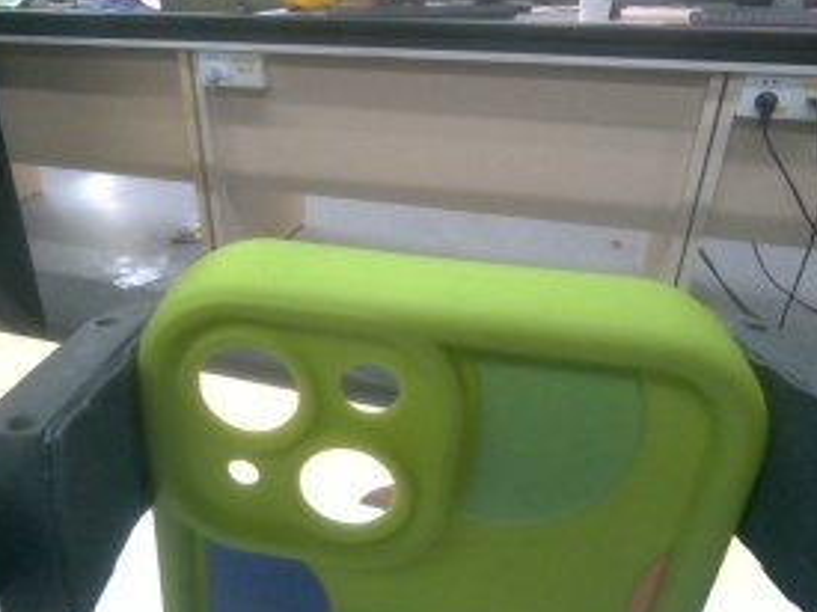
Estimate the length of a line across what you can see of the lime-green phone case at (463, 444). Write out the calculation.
Actual size ~ 7.6 cm
Edges: (150, 444), (762, 444)
Size in pixels = 762 - 150 = 612 px
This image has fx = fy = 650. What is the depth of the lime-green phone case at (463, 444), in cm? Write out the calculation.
Depth = focal length * actual size / size in pixels = 650 * 7.6 / 612 = 8.1 cm
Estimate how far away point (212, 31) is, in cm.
116.6
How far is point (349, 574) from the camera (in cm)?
8.8
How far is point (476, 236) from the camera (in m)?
2.182
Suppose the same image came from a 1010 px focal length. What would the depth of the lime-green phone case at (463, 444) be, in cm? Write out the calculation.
Depth = focal length * actual size / size in pixels = 1010 * 7.6 / 612 = 12.5 cm
